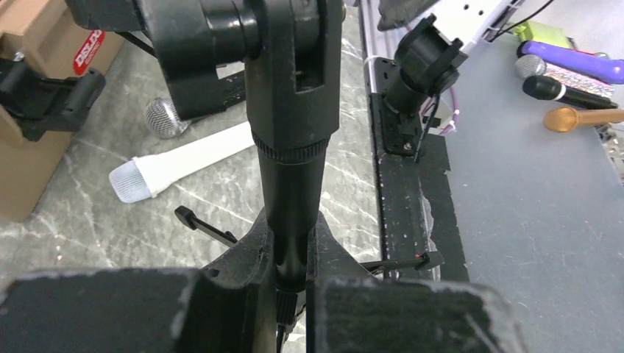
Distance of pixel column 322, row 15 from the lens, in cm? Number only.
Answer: 6.2
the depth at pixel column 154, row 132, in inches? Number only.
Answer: 15.4
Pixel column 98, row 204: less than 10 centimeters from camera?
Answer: No
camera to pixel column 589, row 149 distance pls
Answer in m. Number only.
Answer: 0.614
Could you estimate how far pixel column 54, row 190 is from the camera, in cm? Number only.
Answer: 35.1
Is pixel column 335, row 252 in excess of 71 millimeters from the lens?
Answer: Yes
